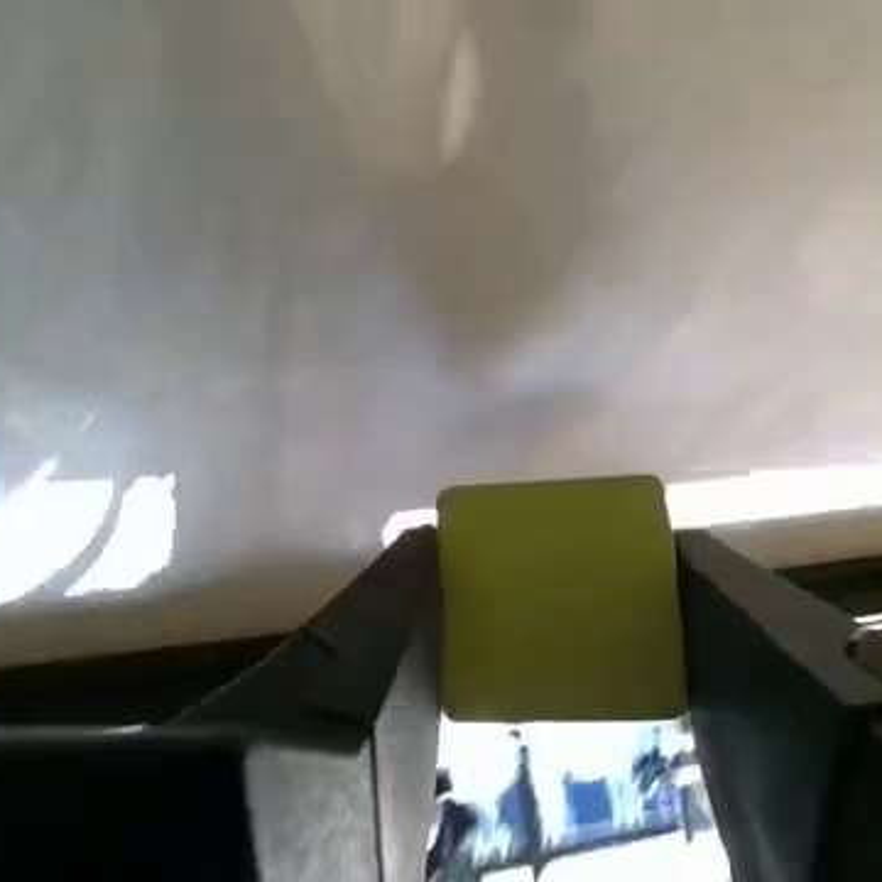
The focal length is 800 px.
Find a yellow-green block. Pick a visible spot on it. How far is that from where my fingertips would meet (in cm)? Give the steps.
Where the fingertips would meet: pixel (550, 579), depth ≈ 10.9 cm
Yellow-green block: pixel (554, 547), depth ≈ 9.8 cm
Forward = object depth − fingertip depth = 9.8 − 10.9 = -1.1 cm
Right of the fingertips ≈ -0.1 cm
Down from the fingertips ≈ -0.6 cm
Distance = √(forward² + right² + down²) = √((-1.1)² + (-0.1)² + (-0.6)²) = 1.3 cm
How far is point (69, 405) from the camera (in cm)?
10.2
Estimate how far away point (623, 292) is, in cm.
10.6
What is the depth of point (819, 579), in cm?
22.7
